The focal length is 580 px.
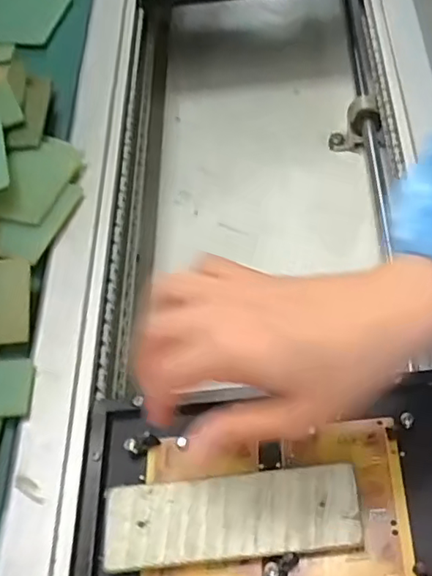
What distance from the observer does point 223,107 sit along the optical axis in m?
0.738

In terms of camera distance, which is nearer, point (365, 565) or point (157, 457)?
point (365, 565)

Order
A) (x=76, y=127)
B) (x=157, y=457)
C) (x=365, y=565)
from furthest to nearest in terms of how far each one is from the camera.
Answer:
1. (x=76, y=127)
2. (x=157, y=457)
3. (x=365, y=565)

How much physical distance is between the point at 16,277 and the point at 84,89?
0.737ft

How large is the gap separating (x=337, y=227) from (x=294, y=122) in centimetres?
15.9

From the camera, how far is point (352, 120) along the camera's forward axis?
636mm

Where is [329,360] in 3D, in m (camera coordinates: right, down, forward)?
(0.050, 0.032, 0.247)

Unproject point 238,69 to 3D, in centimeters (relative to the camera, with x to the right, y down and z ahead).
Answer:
(3.6, -26.7, 79.4)

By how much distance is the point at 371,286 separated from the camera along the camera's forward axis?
0.848ft

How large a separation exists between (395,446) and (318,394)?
123mm

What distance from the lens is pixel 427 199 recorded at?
27.9 cm

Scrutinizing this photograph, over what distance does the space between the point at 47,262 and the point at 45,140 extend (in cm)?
11.9

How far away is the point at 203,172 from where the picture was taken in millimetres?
669

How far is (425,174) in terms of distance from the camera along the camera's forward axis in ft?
0.933

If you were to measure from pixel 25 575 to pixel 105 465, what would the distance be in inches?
2.99

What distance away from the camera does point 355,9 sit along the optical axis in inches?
27.07

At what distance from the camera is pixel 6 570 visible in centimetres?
34.1

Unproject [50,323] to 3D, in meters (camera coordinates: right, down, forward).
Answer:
(-0.115, 0.030, 0.443)

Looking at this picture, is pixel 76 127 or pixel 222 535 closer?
pixel 222 535

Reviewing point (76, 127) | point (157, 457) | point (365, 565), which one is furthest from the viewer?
point (76, 127)

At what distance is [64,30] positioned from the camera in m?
0.662

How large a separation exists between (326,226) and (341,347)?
15.01 inches
